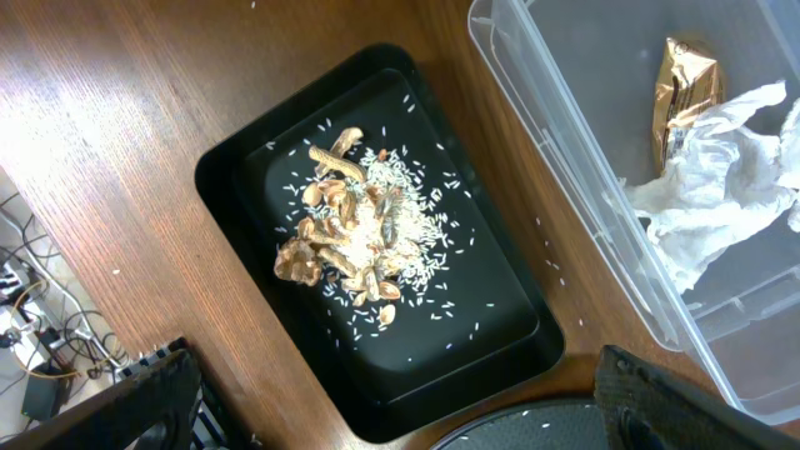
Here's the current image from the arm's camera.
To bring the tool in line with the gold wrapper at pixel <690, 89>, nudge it right.
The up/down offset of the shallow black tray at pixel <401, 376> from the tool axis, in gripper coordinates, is 209 millimeters down.
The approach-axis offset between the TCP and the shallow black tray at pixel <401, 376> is 196 millimeters.
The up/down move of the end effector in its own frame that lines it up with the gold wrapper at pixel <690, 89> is 35 millimeters up.
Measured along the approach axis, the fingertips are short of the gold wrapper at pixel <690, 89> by 213 millimeters.
